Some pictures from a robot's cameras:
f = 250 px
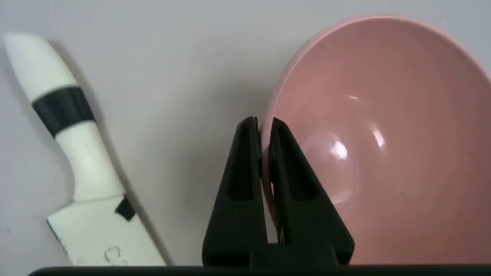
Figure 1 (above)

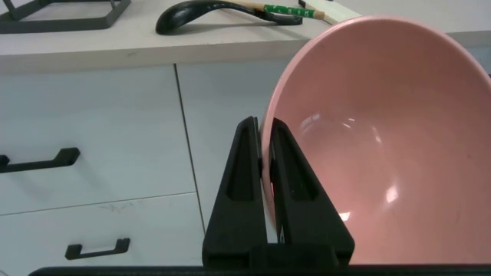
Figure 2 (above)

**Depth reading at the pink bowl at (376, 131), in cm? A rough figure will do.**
Maybe 17 cm.

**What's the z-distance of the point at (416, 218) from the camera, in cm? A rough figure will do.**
Maybe 15 cm.

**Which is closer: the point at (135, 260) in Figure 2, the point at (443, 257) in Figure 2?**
The point at (443, 257) in Figure 2, I think.

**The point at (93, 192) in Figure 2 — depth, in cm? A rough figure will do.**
Maybe 37 cm.

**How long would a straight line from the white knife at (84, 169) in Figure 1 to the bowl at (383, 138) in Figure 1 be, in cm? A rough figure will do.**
I get 20 cm.

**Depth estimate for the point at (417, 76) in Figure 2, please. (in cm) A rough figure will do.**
I'd estimate 14 cm.

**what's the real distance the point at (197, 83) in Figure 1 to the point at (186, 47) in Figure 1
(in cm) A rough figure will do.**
Close to 3 cm.

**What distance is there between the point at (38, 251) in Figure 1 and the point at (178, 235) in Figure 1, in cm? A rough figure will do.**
Looks like 9 cm.

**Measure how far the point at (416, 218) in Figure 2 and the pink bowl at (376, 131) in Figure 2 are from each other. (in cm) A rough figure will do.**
6 cm

